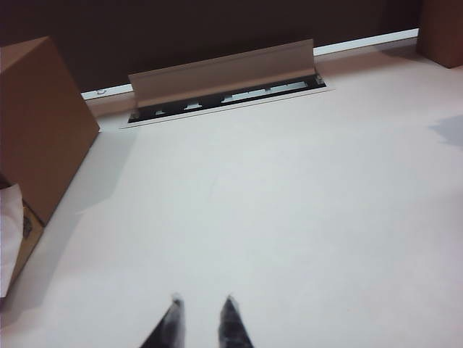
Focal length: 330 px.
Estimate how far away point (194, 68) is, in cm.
66.4
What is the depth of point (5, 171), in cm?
38.2
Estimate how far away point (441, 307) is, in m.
0.275
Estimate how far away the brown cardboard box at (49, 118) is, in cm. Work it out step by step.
True span ≈ 27.2 cm
Edge pixels: (49, 39), (49, 218)
Span in the image = 218 - 39 = 179 px
Depth = focal length * true span / span in the image = 330 * 27.2 / 179 = 50.1 cm
